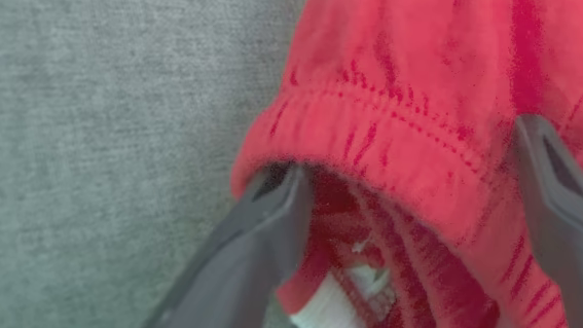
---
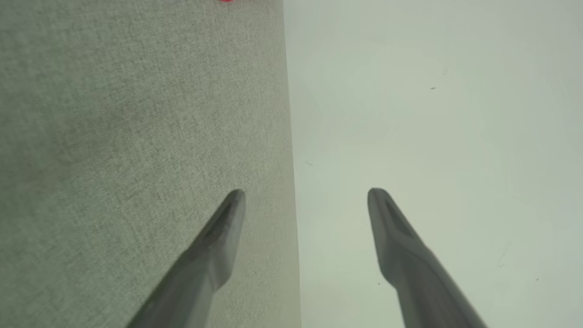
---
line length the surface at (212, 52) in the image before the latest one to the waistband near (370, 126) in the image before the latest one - 2.0 inches
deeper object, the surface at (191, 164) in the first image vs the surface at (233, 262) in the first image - the surface at (191, 164) in the first image
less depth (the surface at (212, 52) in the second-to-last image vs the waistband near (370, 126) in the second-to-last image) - the waistband near (370, 126) in the second-to-last image
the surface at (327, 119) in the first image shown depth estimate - 3.9 inches
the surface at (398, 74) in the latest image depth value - 22.1 inches
